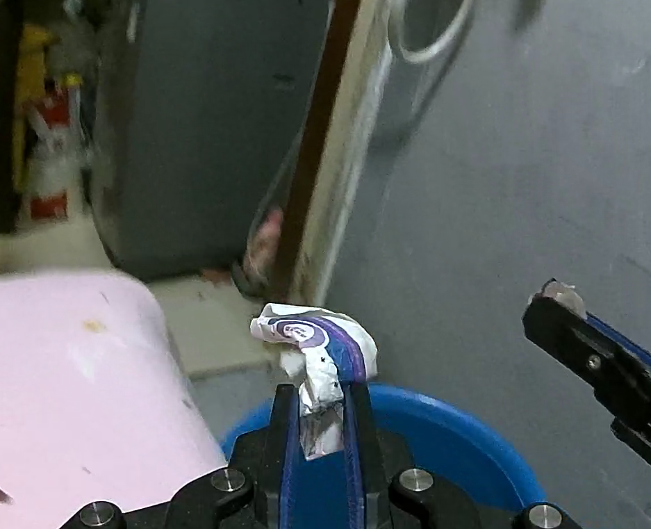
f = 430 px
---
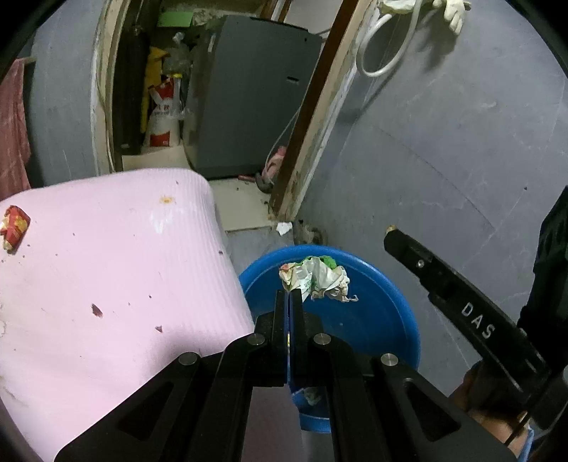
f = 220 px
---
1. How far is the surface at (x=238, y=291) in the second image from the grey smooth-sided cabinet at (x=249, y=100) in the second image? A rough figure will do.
0.95 meters
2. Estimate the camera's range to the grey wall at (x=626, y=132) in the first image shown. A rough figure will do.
0.48 meters
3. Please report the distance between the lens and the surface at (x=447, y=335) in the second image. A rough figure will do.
0.48 meters
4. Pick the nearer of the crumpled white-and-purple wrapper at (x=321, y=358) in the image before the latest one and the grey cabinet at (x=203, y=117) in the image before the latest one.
the crumpled white-and-purple wrapper
